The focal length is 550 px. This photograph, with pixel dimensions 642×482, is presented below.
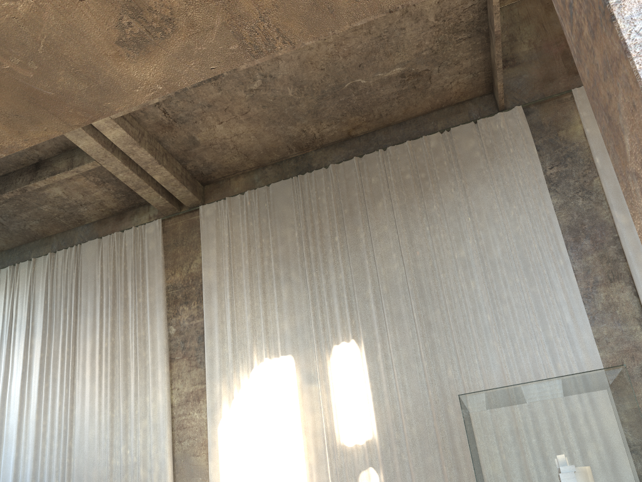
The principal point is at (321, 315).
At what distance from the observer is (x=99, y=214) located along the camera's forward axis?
14.6 metres

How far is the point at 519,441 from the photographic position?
57463 millimetres

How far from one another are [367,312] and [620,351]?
4.64 m

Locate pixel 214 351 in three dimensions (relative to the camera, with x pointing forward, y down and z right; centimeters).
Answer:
(1219, 80, -237)

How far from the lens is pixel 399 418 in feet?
34.3

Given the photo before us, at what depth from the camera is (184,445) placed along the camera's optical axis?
11.9 m

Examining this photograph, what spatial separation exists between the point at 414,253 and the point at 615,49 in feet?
30.0

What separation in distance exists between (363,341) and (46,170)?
7962 millimetres

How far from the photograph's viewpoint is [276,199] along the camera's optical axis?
1285 cm

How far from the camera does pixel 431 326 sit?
35.1 ft

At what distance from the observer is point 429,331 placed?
10711mm

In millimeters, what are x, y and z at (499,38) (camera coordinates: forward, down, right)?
(9912, -4978, 3209)

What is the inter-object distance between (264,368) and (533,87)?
8263 mm

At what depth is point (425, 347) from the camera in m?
10.6

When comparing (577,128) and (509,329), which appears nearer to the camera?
(509,329)

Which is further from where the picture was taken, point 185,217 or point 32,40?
point 185,217

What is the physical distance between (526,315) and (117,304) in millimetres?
9413

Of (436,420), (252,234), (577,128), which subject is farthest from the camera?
(252,234)

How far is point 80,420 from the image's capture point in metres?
12.8

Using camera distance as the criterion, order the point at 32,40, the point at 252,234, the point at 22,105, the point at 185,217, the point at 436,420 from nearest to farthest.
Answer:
the point at 32,40 < the point at 22,105 < the point at 436,420 < the point at 252,234 < the point at 185,217

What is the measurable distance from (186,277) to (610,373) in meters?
43.5

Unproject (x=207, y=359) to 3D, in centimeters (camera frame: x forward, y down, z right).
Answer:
(1217, 98, -251)

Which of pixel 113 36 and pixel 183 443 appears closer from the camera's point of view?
pixel 113 36
